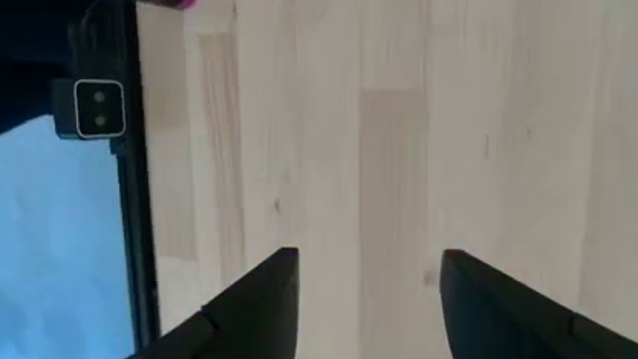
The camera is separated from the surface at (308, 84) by 34.6 centimetres.
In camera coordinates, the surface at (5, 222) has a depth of 184.3 centimetres.
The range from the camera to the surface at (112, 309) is 168.2 centimetres.
